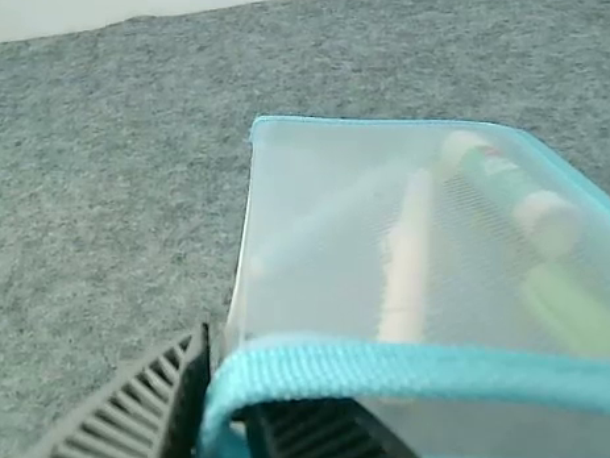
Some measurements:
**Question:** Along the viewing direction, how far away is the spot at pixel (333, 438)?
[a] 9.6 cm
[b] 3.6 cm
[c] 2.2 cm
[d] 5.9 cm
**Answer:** [a]

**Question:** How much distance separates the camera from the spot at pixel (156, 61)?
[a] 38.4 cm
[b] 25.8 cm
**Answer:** [a]

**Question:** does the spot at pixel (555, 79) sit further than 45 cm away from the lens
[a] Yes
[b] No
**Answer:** [b]

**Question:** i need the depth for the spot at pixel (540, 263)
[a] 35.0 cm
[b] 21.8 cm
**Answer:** [b]

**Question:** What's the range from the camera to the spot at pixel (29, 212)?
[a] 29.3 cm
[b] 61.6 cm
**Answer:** [a]

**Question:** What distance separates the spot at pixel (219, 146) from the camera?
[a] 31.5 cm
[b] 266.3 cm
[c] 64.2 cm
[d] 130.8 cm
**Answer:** [a]

